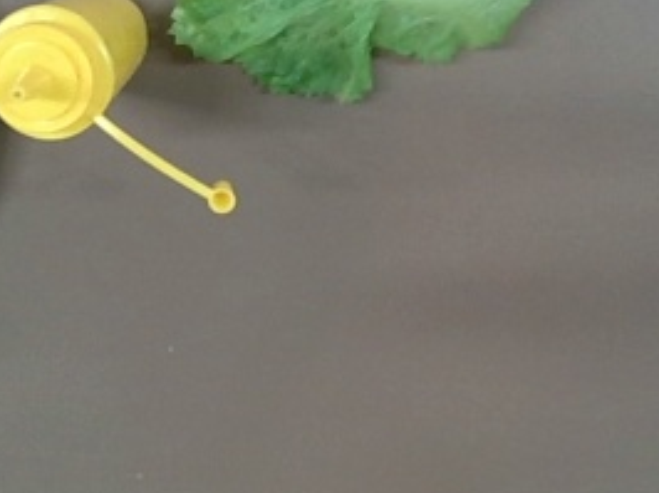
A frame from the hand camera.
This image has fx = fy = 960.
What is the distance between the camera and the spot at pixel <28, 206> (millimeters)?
Approx. 494 mm
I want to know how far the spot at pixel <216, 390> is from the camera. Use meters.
Approx. 0.534 m
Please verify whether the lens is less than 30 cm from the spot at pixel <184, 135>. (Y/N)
N
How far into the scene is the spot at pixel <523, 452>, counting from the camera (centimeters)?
Approx. 55.6 cm
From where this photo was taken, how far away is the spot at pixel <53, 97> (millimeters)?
Approx. 327 mm
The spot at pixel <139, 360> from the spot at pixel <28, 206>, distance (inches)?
Approx. 4.1 in
